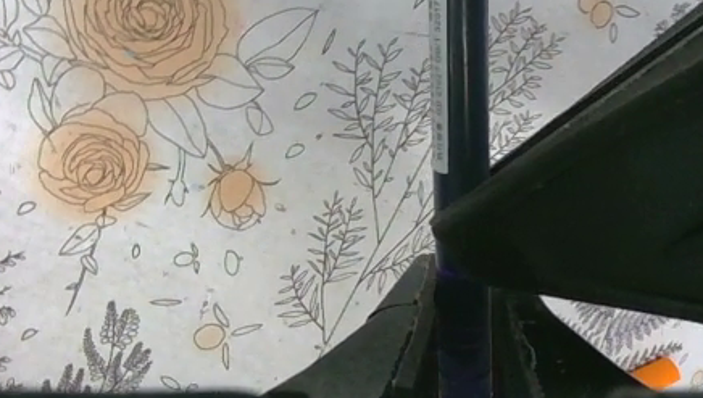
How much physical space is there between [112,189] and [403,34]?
0.094m

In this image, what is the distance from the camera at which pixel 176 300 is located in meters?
0.222

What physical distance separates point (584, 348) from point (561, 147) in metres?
0.028

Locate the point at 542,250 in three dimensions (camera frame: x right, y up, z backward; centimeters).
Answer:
(2.9, -0.8, -10.2)

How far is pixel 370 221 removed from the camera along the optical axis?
23.3cm

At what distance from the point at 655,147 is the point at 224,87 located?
13.9cm

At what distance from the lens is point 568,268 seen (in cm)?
10.1

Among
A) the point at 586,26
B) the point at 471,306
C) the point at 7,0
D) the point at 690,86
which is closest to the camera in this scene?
the point at 690,86

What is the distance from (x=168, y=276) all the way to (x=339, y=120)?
0.069 meters

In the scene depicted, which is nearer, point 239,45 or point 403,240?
point 239,45

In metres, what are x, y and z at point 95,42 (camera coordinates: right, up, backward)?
(-0.064, 0.040, -0.190)

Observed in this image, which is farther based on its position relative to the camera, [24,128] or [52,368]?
[52,368]

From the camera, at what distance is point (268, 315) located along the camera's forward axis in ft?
0.767

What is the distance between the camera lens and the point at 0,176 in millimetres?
195

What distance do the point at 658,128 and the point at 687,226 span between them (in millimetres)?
15

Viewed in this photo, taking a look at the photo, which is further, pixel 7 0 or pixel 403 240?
pixel 403 240

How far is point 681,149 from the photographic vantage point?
0.289ft

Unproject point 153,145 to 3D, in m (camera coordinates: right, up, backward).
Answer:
(-0.053, 0.015, -0.204)

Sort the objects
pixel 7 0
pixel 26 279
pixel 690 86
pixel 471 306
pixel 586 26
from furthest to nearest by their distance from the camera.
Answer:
1. pixel 586 26
2. pixel 26 279
3. pixel 7 0
4. pixel 471 306
5. pixel 690 86

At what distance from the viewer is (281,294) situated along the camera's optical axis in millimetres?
233

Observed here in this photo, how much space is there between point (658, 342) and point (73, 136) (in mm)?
252

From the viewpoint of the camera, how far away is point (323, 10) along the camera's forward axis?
8.04 inches

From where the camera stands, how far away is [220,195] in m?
0.215
